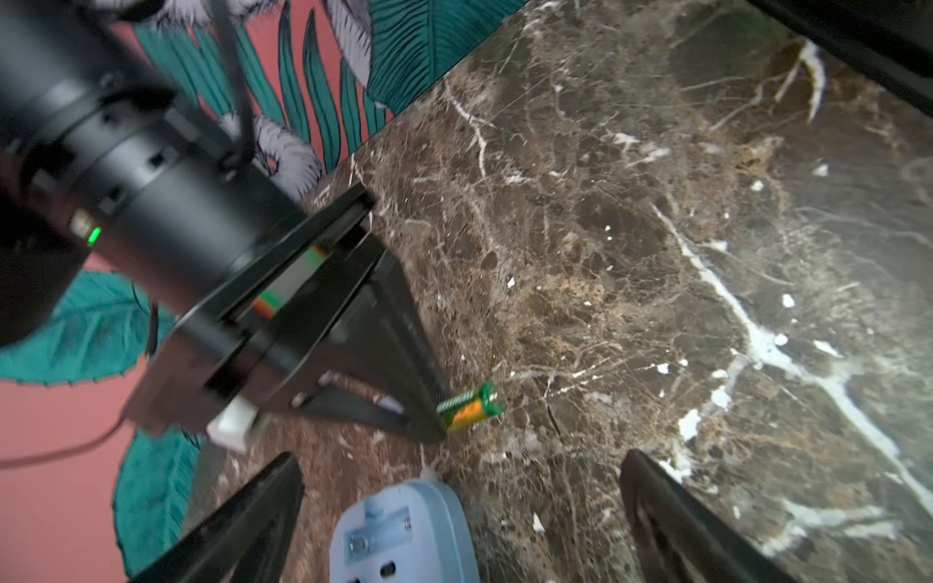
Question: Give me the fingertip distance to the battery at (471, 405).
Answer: 1.9 inches

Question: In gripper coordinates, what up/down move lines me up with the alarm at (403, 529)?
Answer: down by 5.0 inches

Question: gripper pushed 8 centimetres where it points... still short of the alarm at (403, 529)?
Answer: no

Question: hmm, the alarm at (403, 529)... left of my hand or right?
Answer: left

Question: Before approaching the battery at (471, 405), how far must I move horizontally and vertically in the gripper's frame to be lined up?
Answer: right by 0.2 inches, down by 0.9 inches

